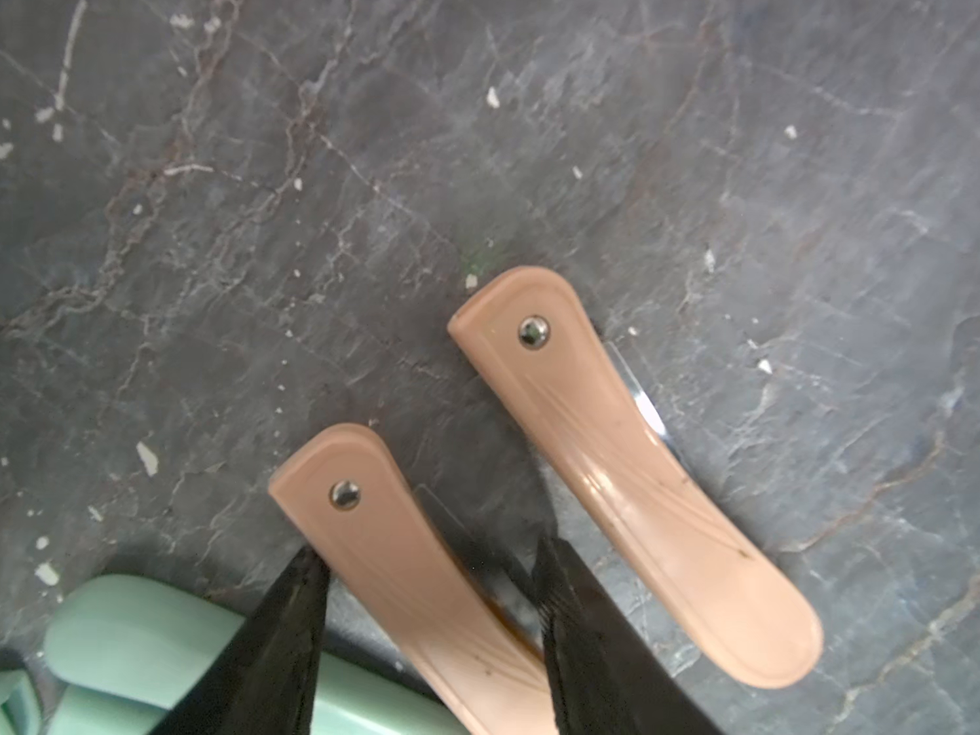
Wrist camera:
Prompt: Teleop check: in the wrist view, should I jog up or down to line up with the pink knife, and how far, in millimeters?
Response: up: 14

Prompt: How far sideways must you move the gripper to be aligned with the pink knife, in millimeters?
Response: left: 8

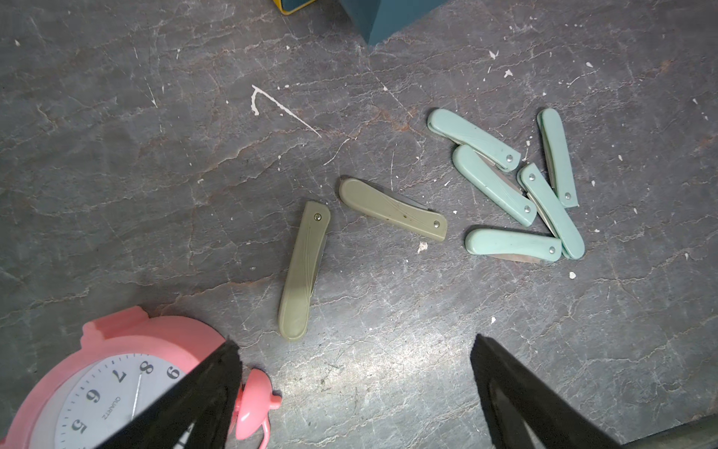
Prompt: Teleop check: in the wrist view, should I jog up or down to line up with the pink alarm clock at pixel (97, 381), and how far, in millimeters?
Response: down: 60

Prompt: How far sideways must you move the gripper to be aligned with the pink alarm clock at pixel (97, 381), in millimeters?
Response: left: 153

